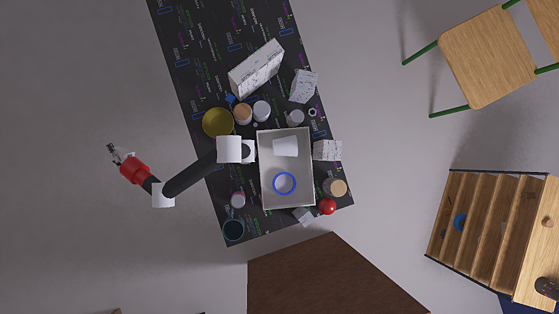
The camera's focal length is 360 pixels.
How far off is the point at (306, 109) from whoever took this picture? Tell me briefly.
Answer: About 5 ft from the camera.
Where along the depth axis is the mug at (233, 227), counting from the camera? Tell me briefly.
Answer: About 5 ft from the camera.
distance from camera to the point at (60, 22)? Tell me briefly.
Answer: I'd say 7 ft.
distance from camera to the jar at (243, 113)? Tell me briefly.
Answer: It's roughly 4 ft from the lens.
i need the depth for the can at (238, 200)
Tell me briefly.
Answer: Roughly 4 ft from the viewpoint.
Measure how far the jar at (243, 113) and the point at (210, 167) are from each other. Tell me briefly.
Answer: They're about 1 ft apart.
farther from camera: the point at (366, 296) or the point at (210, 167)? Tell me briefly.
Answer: The point at (366, 296), I'd say.
